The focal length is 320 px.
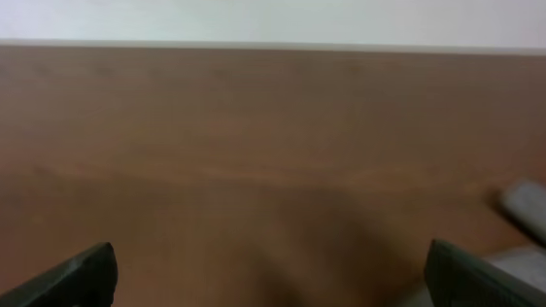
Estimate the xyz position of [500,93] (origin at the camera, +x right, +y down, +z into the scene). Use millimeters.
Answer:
(326, -85, 451)

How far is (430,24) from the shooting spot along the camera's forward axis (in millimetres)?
520

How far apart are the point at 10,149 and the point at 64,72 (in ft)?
0.623

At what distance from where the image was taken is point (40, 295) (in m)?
0.065

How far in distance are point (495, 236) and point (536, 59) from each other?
1.360 feet

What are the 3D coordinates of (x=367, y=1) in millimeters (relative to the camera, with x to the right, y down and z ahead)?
(152, -245, 505)

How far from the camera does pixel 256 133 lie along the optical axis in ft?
1.260

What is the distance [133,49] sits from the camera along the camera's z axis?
22.31 inches

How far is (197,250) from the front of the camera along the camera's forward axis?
0.881ft

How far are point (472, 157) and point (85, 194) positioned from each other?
0.415 meters

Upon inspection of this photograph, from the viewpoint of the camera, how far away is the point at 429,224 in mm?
288

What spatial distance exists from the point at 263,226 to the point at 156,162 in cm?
14.5

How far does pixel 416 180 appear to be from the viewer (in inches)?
12.94

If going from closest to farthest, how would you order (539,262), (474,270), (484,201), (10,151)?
(474,270) → (539,262) → (484,201) → (10,151)

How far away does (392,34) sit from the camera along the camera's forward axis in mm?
535

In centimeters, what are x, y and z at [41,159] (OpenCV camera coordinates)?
(-26.3, 0.7, 35.0)

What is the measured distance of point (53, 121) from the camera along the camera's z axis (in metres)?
0.403

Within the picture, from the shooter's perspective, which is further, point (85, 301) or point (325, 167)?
point (325, 167)

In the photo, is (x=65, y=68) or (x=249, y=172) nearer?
(x=249, y=172)

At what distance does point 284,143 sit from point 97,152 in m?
0.217

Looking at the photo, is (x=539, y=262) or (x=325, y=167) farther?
(x=325, y=167)

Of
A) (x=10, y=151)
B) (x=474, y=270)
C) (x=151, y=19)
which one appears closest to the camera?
(x=474, y=270)

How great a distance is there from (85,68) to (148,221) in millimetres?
355
